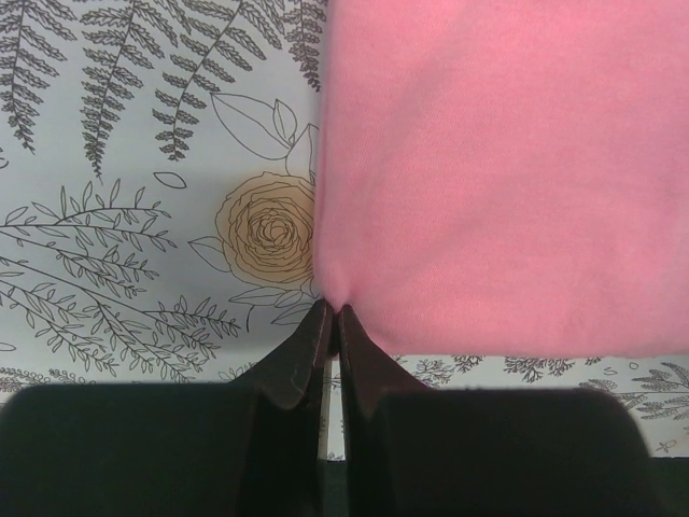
Query: What depth does the camera see point (613, 259) at?
Result: Around 14.1 cm.
Query: What depth does the camera see point (31, 111) at?
Result: Around 11.1 cm.
Query: What depth does the camera see point (355, 77) at?
Result: Around 11.3 cm.
